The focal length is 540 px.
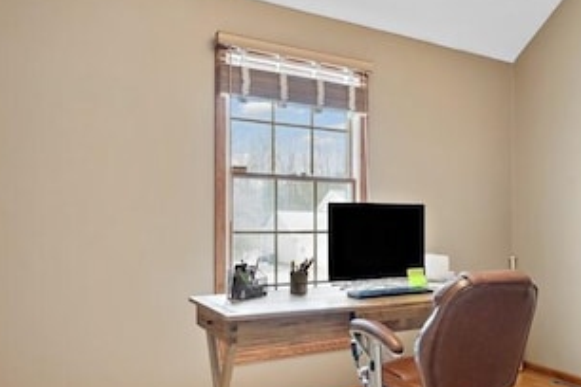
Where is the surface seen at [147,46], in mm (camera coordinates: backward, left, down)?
(-3014, 699, -751)

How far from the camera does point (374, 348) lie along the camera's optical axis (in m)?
1.98

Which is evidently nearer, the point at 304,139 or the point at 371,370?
the point at 371,370

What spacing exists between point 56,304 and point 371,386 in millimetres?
1604

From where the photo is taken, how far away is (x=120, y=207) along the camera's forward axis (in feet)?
9.63

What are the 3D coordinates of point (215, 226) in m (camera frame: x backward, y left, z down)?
(-3.12, 0.38, 0.19)

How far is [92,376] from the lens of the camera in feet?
9.34

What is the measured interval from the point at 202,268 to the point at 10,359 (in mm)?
920

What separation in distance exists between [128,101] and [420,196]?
1890mm

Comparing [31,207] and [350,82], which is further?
[350,82]

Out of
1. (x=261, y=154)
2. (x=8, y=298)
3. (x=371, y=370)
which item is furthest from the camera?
(x=261, y=154)

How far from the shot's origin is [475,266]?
12.6 ft

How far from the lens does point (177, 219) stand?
304 cm

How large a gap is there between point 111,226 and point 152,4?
1.16 m

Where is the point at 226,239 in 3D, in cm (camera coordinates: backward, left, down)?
(-314, 32, 26)

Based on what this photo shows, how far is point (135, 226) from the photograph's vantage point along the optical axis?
2957 mm

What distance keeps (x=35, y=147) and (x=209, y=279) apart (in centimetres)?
104

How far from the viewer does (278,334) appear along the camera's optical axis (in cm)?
221

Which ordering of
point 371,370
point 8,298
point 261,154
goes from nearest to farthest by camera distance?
point 371,370 < point 8,298 < point 261,154

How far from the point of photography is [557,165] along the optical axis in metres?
3.61

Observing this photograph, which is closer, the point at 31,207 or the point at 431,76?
the point at 31,207

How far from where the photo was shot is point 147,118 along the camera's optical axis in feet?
9.84

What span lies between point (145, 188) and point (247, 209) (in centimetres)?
57
